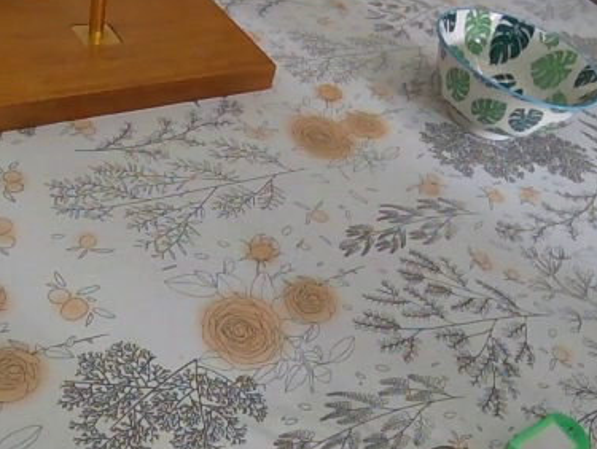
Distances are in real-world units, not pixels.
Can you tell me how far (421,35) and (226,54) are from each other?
220 mm

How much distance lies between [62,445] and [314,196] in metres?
0.206

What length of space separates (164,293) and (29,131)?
0.443 ft

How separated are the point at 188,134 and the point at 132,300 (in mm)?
135

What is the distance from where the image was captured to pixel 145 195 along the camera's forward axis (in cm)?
33.3

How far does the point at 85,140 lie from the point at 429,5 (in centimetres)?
40.1

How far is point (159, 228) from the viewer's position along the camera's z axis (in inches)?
12.56

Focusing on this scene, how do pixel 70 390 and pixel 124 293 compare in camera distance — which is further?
pixel 124 293

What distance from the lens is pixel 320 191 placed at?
378 millimetres

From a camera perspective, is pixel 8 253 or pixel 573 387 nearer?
pixel 8 253

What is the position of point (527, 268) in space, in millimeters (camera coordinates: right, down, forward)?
(135, 27, 383)

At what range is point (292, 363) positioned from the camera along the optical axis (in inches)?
11.17

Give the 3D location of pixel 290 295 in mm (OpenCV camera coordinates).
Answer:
(-4, 36, 313)

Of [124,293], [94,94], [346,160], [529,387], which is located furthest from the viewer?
[346,160]

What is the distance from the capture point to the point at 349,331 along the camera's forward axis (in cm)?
30.7

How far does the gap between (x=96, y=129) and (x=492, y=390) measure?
260 mm

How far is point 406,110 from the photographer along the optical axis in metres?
0.473

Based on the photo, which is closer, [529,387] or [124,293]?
[124,293]

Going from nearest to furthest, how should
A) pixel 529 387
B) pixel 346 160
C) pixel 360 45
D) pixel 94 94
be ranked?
pixel 529 387 → pixel 94 94 → pixel 346 160 → pixel 360 45

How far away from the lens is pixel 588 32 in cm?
68.7

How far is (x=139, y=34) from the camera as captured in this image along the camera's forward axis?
41.2cm

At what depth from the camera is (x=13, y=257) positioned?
27.9 cm

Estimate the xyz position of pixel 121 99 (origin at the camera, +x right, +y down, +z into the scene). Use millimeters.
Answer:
(-107, -75, 372)
